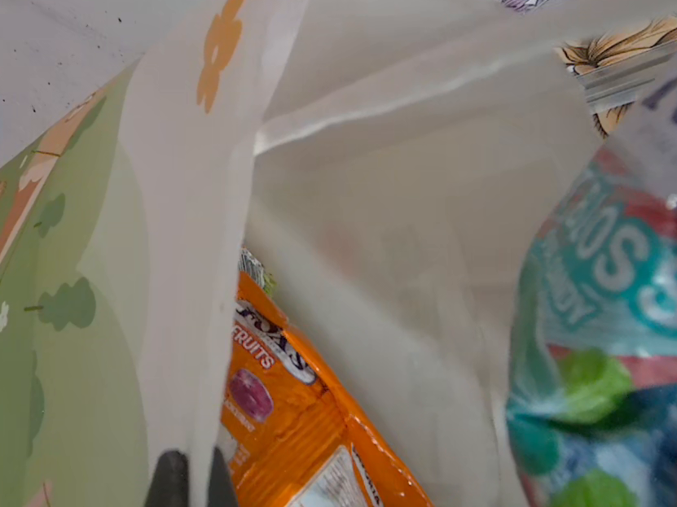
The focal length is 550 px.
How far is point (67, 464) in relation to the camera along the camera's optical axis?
0.384 ft

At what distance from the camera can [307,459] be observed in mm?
192

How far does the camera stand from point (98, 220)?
5.13 inches

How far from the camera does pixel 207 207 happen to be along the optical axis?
100 millimetres

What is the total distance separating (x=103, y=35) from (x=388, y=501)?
331 millimetres

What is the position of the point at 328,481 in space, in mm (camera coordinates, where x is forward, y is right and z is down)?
(194, -6, 68)

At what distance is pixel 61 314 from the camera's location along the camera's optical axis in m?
0.132

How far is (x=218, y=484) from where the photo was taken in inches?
3.41

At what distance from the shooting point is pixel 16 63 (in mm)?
307

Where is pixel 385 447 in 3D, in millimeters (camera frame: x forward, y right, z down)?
(221, 13, 64)

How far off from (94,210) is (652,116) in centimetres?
11.8

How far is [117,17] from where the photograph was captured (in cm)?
37.8
